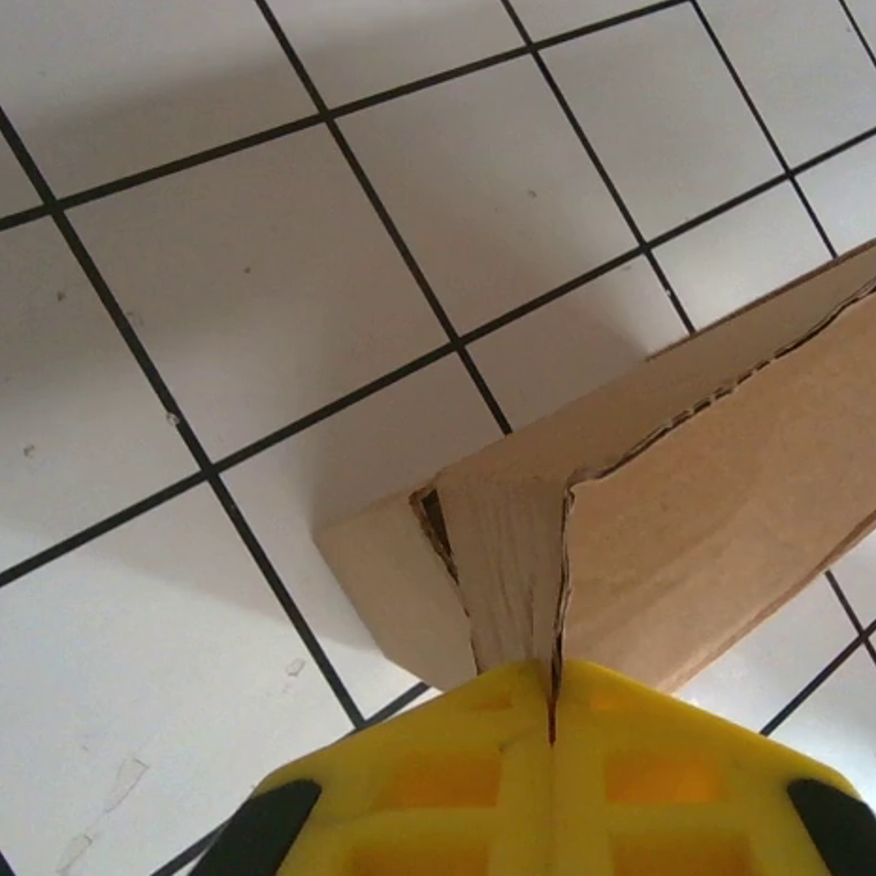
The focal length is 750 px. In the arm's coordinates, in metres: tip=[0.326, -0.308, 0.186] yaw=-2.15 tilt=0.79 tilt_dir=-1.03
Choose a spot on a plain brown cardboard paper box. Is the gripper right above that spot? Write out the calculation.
Plain brown cardboard paper box: pixel (643, 522)
Spot straight below the gripper: (331, 637)
Offset right in the image ≈ 0.024 m
Offset up in the image ≈ 0.024 m
Image right, in the arm's axes = (cos(yaw), sin(yaw)) = (cos(-2.15), sin(-2.15)) = (-0.547, -0.837)
Image up, in the arm's axes = (-sin(yaw), cos(yaw)) = (0.837, -0.547)
Move = offset right × image right + offset up × image up = 0.024 × (-0.547, -0.837) + 0.024 × (0.837, -0.547) = (0.007, -0.033) m
Goal = tip + move = (0.326, -0.308) + (0.007, -0.033) = (0.333, -0.341) m
Length of the move = √(0.007² + (-0.033)²) = 0.034 m
Lined up (within 0.02 m)? 0.034 ≥ 0.02, so no
